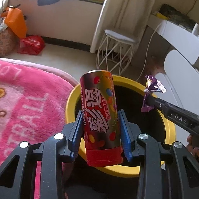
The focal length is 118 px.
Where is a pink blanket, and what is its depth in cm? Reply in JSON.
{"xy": [9, 110], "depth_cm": 19.6}
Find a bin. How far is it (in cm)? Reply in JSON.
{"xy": [73, 99], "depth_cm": 23.4}
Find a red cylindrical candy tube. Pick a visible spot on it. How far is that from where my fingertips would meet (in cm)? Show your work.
Where the fingertips would meet: pixel (99, 117), depth ≈ 13.1 cm
Red cylindrical candy tube: pixel (101, 116), depth ≈ 9.9 cm
Ahead = object depth - fingertip depth = 9.9 - 13.1 = -3.2 cm
Right of the fingertips ≈ 0.2 cm
Down from the fingertips ≈ -0.9 cm
Distance = sqrt(ahead^2 + right^2 + down^2) = sqrt((-3.2)^2 + 0.2^2 + (-0.9)^2) = 3.3 cm
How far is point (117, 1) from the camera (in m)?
0.92
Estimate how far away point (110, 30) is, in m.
1.00
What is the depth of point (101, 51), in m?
1.24
